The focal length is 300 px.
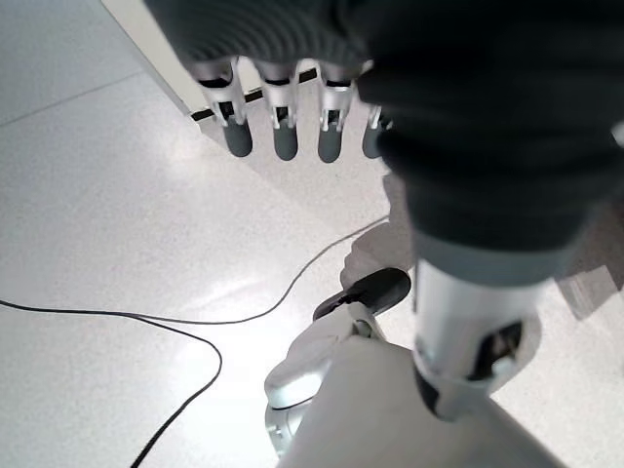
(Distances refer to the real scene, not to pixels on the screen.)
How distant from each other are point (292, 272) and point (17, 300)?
1.946 ft

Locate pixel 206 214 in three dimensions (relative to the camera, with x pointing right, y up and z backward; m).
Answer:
(-0.214, 0.092, -0.632)

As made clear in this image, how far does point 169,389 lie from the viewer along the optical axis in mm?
579

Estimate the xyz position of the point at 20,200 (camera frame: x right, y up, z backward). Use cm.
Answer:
(-64.9, 13.1, -68.3)

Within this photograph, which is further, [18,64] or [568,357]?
[18,64]

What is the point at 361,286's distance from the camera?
559 millimetres

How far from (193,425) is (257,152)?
1.818ft

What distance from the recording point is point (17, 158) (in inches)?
27.69

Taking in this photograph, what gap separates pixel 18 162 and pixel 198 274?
525mm

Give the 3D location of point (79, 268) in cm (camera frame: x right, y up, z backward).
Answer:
(-48.3, -2.1, -64.0)

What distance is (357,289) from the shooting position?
0.559 m

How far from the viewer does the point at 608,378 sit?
0.494 meters

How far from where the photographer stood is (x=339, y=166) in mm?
615

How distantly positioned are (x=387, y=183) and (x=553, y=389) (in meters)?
0.451

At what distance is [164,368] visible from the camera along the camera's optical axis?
1.924 feet

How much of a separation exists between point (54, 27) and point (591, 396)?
1389mm

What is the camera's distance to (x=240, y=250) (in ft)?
2.010

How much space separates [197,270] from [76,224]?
0.297 m

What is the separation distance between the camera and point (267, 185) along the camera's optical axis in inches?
24.76
